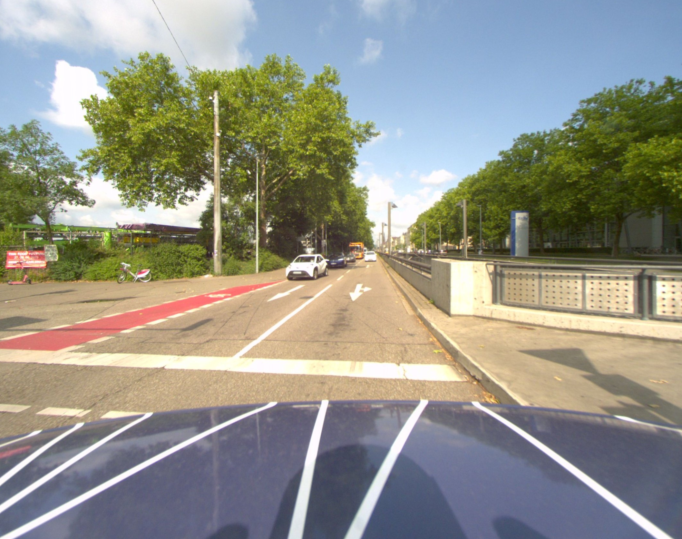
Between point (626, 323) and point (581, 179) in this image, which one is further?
point (581, 179)

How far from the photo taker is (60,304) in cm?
1044

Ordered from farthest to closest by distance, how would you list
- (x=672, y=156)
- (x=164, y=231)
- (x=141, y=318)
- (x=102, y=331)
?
(x=164, y=231)
(x=672, y=156)
(x=141, y=318)
(x=102, y=331)

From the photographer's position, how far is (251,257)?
22.9 m

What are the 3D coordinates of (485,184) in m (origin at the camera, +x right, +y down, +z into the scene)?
(26.01, -15.54, 53.90)

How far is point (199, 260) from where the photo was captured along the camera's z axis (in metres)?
17.8

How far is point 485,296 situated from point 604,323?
136 cm

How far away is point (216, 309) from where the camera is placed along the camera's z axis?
365 inches

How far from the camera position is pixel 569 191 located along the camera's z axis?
106 ft

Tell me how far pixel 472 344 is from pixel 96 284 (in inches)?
727

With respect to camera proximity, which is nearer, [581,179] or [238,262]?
[238,262]

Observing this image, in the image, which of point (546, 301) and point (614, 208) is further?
point (614, 208)

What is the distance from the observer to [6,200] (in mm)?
12299

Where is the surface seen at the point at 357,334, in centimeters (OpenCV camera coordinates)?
(35, 152, 708)

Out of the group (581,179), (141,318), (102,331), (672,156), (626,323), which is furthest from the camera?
(581,179)

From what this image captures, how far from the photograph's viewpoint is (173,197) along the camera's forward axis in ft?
56.9

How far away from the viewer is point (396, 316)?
8.79 m

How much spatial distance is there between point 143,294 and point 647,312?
604 inches

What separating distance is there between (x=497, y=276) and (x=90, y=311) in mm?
25249

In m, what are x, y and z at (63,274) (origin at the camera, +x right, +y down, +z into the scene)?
(-15.02, 0.25, 15.01)

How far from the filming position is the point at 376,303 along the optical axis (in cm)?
1116

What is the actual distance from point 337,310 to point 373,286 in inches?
277

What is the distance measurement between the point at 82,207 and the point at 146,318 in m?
12.6
